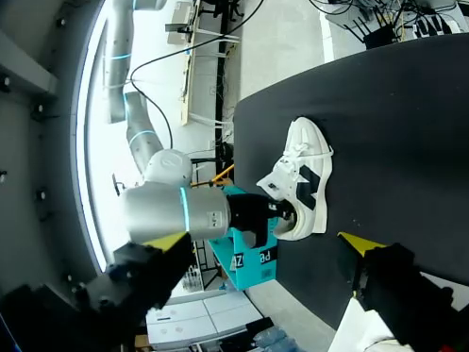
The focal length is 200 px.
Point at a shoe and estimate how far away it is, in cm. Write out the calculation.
Pixel: (297, 179)
Opposite edges: (288, 239), (300, 117)
Size in the image = √((300 - 288)² + (239 - 117)²) = 123 px
Physical size ≈ 28.0 cm
Distance = focal length · physical size / size in the image = 200 · 28.0 / 123 = 45.5 cm
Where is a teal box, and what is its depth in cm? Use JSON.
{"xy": [249, 267], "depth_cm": 60.4}
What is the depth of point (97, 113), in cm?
231.5
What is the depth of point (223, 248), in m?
0.877
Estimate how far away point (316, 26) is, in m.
1.331
